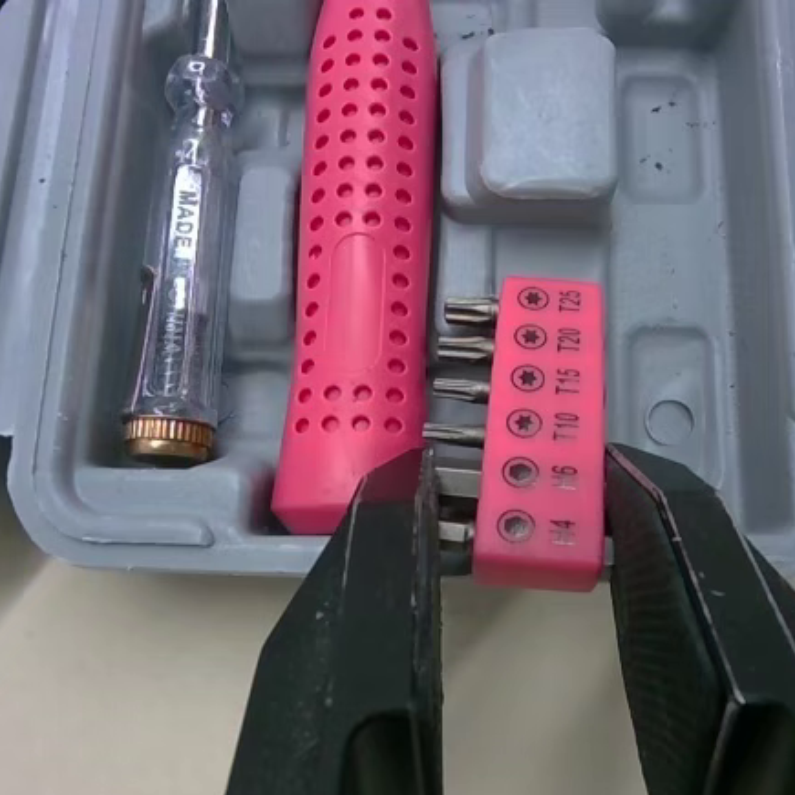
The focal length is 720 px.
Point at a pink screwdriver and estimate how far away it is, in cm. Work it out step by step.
Position in the image: (368, 174)
Edges: (296, 261), (427, 272)
Apparent size = √((427 − 296)² + (272 − 261)²) = 131 px
True size ≈ 2.0 cm
Depth = focal length × true size / apparent size = 720 × 2.0 / 131 = 11.0 cm
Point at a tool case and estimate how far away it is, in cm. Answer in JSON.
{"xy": [657, 178], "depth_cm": 12.2}
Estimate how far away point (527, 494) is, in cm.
9.3
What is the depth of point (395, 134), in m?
0.114
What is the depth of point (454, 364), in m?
0.112
